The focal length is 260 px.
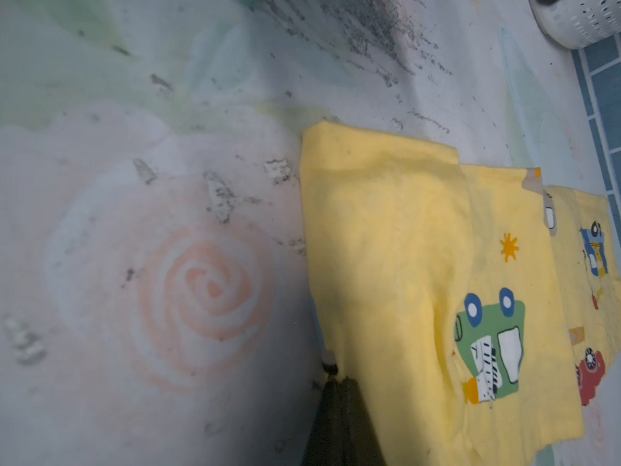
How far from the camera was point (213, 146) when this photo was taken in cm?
9.4

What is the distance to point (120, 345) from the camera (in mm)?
74

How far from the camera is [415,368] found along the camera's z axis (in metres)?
0.10

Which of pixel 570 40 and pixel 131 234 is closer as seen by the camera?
pixel 131 234

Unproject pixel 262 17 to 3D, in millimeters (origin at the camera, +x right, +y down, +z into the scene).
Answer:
(-19, -83, 113)

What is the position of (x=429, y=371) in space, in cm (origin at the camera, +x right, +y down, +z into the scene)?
(5.0, 5.4, 10.4)

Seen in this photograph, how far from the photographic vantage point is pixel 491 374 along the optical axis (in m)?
0.14

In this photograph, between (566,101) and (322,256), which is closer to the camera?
(322,256)

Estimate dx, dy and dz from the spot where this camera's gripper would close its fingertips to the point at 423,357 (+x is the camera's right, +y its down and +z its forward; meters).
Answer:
(0.037, -0.005, 0.010)

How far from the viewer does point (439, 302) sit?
110 millimetres

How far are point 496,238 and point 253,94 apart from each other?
163 millimetres

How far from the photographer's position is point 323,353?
99 mm

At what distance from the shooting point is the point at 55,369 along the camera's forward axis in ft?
0.22

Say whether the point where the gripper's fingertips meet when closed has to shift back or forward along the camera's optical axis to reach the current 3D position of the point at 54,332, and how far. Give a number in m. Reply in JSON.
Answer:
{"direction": "back", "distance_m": 0.024}

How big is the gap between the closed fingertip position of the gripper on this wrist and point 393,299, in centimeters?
3.8

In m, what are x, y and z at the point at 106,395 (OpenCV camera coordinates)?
(-0.052, 0.039, 0.071)

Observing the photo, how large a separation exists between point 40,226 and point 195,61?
66mm

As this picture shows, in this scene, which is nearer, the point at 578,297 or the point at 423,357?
the point at 423,357

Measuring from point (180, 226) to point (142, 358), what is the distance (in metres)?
0.04

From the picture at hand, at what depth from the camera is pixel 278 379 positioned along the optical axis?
9.0 centimetres

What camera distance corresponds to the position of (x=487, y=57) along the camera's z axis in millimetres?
223

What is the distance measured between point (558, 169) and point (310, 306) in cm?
34.2

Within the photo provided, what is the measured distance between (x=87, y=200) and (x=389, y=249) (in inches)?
3.83

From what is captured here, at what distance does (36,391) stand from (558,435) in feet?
0.91

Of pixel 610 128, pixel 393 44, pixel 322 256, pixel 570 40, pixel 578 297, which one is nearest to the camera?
pixel 322 256

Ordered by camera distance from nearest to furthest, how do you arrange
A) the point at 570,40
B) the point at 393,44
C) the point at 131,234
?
1. the point at 131,234
2. the point at 393,44
3. the point at 570,40

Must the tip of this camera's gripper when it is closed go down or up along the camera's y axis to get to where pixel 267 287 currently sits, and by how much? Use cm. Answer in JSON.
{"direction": "up", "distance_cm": 3.5}
